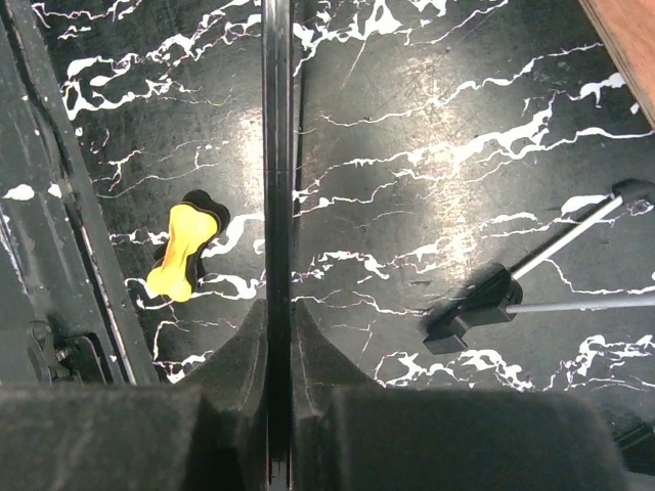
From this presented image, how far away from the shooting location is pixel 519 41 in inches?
11.12

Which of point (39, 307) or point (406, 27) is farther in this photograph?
point (39, 307)

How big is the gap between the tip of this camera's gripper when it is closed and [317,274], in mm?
185

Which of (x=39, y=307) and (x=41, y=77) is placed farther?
(x=39, y=307)

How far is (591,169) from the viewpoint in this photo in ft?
0.969

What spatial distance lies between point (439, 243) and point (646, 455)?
0.670 ft

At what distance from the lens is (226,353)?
9.2 centimetres

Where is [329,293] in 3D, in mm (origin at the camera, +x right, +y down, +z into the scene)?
(0, 36, 334)

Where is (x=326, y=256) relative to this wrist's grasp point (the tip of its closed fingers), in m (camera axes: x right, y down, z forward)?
(0.021, -0.011, 0.180)

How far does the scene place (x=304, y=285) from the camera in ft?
1.099

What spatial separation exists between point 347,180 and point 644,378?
24.6 cm

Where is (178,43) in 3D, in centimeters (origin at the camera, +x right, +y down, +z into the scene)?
(-10.5, -14.2, 30.3)

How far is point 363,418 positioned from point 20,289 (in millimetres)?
429

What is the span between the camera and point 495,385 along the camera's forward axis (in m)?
0.337

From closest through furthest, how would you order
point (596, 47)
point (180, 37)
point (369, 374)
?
point (596, 47) < point (180, 37) < point (369, 374)

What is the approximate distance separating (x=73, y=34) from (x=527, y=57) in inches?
12.31

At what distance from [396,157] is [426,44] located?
0.072 meters

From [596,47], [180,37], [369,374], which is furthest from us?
[369,374]

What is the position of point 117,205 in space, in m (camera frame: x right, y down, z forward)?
(-0.167, -0.032, 0.337)

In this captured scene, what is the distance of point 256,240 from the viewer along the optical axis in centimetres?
33.2

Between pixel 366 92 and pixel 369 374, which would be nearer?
pixel 366 92

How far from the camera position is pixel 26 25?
1.024 ft

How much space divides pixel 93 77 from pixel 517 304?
1.100 feet

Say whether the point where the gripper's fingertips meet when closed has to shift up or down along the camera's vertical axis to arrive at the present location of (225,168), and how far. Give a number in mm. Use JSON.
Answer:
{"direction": "up", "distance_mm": 76}

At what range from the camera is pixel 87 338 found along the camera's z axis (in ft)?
1.201

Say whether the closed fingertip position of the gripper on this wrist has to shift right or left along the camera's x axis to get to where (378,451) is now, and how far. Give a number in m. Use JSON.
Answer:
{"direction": "right", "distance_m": 0.025}

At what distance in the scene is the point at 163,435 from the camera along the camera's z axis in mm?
31
